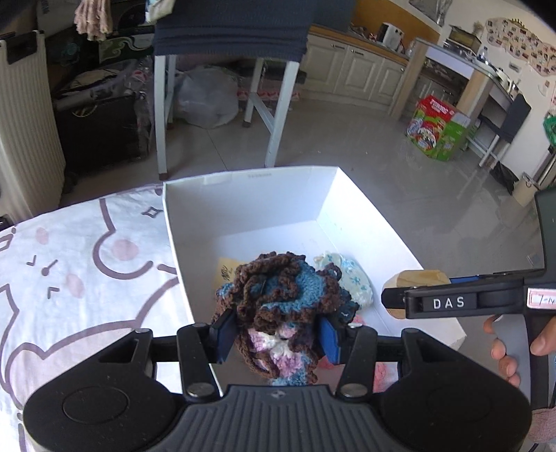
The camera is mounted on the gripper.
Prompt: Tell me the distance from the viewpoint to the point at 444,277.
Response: 22.6 cm

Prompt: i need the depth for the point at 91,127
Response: 55.1 cm

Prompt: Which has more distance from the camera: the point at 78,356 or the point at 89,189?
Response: the point at 89,189

